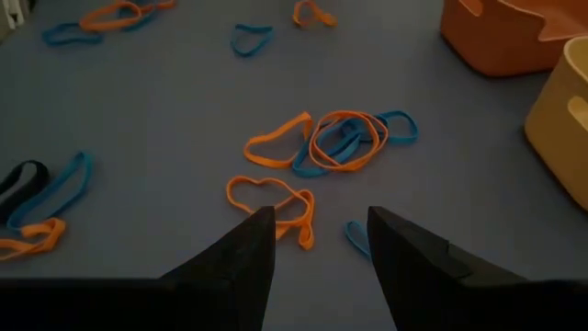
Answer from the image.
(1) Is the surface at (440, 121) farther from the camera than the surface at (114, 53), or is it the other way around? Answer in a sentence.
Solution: Of the pair the surface at (440, 121) and the surface at (114, 53), the one farther out is the surface at (114, 53).
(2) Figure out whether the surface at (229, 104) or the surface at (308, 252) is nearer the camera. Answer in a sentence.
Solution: For the surface at (308, 252) versus the surface at (229, 104), closer to the camera is the surface at (308, 252).
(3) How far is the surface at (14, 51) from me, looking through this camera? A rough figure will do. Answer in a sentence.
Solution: From the lens, the surface at (14, 51) is about 36 centimeters away.
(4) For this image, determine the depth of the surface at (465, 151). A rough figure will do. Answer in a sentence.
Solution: Along the camera's viewing axis, the surface at (465, 151) is 27 centimeters out.
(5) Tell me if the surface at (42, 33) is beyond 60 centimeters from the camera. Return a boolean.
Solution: False
